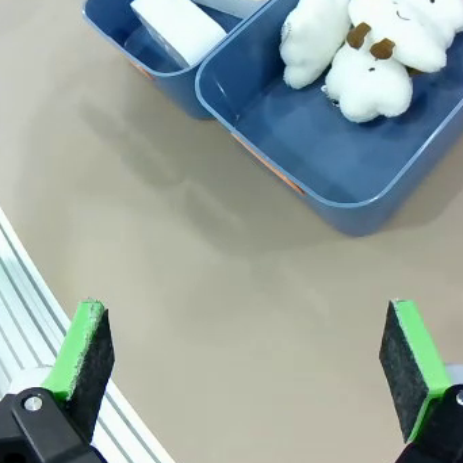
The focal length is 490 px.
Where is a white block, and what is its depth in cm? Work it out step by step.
Position in the image: (176, 22)
Edges: (157, 40), (194, 4)
Size in pixels = sqrt((194 - 157)^2 + (40 - 4)^2) = 52 px
True size: about 5.2 cm
Depth = focal length * true size / size in pixels = 490 * 5.2 / 52 = 49.0 cm
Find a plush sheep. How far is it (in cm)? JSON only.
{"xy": [314, 31], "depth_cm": 42.6}
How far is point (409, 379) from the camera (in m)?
0.105
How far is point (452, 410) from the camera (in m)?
0.085
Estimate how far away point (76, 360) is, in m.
0.106
